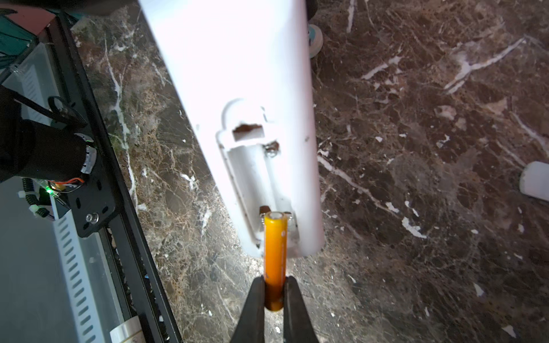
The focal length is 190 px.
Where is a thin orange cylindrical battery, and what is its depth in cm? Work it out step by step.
Pixel: (275, 218)
Endpoints: (275, 310), (276, 211)
Size in the image = √((276 − 275)² + (310 − 211)²) = 99 px
Real size ≈ 4.4 cm
Depth = focal length × real size / size in the image = 190 × 4.4 / 99 = 8.4 cm
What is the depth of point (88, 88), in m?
0.31
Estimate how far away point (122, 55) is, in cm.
30.1
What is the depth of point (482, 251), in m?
0.15
